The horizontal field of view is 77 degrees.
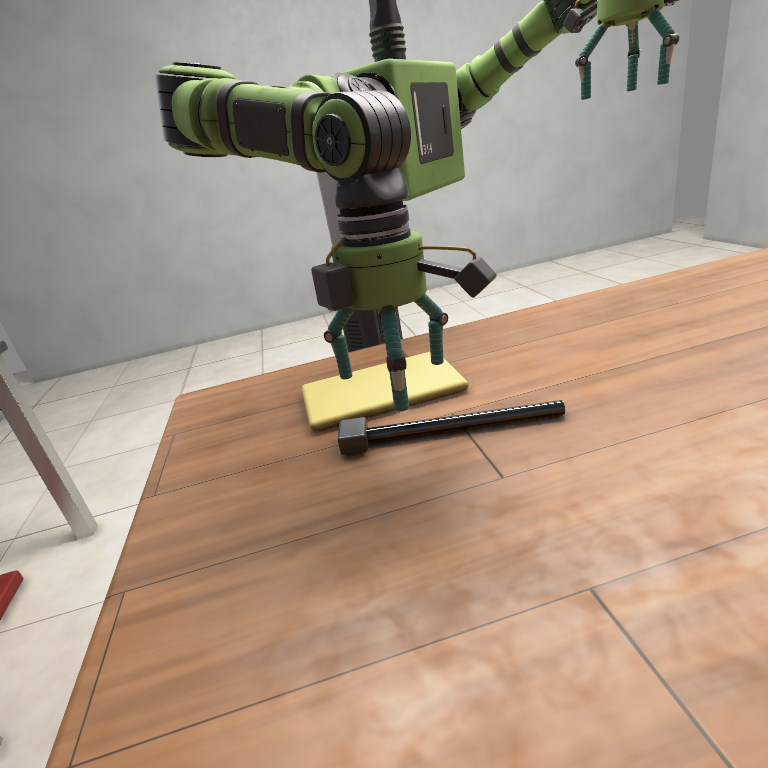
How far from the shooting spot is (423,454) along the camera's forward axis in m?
0.494

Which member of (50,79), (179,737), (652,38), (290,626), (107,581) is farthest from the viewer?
(652,38)

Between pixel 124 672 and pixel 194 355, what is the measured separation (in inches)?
136.17

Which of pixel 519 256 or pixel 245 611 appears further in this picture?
pixel 519 256

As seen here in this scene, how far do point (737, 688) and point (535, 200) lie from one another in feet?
13.666

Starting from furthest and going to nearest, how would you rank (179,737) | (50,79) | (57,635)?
(50,79), (57,635), (179,737)

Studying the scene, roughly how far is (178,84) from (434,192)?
136.37 inches

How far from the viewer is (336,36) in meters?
3.181

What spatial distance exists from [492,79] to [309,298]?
2931 mm

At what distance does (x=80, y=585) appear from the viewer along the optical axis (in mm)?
1624

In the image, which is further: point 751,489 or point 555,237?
point 555,237

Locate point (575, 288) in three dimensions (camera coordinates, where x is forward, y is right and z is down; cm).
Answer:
(343.4, 135.6, -67.6)

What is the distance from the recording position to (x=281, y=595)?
36.4 cm

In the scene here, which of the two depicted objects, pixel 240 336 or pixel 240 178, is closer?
pixel 240 178

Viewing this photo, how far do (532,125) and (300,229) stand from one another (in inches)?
76.27

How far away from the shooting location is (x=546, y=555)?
35.5cm

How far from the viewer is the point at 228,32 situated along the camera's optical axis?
3042 mm

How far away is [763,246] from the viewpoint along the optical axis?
3.505 m

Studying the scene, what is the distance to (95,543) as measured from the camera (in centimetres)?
180.8

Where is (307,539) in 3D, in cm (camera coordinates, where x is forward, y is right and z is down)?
(41.3, -6.5, 13.2)

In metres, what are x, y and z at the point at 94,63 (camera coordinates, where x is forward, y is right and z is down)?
(2.950, -1.761, -1.949)

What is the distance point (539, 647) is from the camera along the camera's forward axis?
0.295 m

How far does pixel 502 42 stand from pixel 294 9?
9.245ft
